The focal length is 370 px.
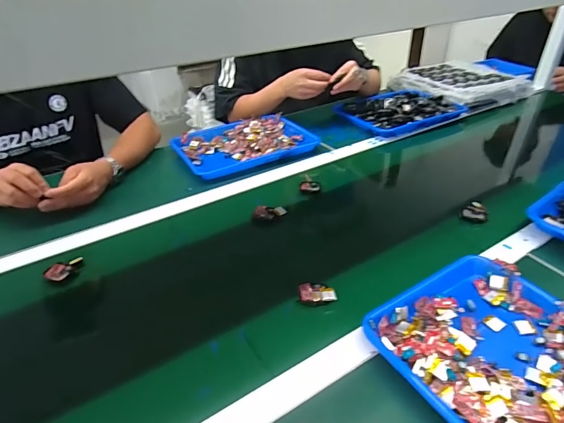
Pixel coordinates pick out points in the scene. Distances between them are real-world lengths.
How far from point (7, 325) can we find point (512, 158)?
158.5 centimetres

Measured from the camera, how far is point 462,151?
1.752 m

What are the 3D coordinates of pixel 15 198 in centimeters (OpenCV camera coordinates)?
(-46.9, -2.3, 65.9)

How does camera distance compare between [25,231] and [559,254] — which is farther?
[25,231]

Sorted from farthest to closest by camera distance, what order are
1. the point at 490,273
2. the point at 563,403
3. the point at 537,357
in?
the point at 490,273
the point at 537,357
the point at 563,403

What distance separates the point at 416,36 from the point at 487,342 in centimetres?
188.4

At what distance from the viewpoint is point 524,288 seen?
51.5 centimetres

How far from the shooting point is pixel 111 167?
0.785 m

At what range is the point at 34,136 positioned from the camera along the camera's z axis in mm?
877

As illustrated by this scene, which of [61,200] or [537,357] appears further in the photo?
[61,200]

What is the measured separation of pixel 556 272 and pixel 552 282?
0.057 feet

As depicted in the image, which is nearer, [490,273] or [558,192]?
[490,273]

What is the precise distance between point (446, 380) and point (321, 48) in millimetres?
1046

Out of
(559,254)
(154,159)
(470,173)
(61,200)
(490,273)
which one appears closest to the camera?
(490,273)

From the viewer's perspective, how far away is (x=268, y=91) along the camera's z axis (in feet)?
3.369

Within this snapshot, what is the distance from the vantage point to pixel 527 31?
59.60 inches

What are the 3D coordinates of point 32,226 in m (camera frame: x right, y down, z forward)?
(-0.496, 0.030, 0.742)

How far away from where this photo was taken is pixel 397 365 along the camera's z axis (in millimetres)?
425

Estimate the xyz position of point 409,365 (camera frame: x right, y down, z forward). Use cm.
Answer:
(14.6, 17.7, 42.8)

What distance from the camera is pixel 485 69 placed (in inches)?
50.83

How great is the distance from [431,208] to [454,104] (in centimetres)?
96.2

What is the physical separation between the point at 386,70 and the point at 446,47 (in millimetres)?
386

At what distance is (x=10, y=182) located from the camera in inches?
25.33
